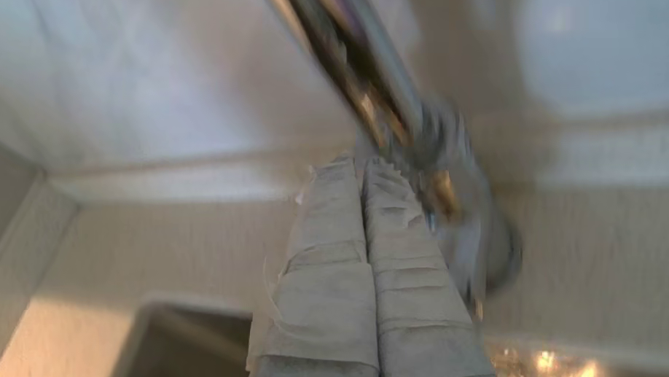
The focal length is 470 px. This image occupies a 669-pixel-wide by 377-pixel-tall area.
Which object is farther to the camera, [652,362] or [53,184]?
[53,184]

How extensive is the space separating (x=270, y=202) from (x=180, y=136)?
83mm

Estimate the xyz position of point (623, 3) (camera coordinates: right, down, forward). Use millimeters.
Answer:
(108, -70, 182)

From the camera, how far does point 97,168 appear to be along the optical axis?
428 millimetres

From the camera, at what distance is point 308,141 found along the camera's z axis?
30.7 cm

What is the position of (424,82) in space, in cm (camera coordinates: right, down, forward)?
(4.4, -5.3, 23.8)

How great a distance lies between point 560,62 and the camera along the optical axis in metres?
0.21

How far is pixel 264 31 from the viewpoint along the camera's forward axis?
0.24 metres

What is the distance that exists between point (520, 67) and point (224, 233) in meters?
0.25

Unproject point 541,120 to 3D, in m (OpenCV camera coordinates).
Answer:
(0.102, -0.034, 0.239)

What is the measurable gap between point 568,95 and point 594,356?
0.399ft

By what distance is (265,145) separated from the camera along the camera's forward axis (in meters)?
0.32

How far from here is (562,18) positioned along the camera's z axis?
7.61 inches

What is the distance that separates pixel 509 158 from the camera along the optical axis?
0.852 ft

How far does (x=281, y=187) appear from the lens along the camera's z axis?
0.35 metres

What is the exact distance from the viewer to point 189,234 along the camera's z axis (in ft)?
1.28

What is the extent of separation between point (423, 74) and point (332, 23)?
0.11m

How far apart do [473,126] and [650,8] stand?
0.301ft

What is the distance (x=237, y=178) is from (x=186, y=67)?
0.11 metres

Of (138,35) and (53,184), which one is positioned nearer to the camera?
(138,35)
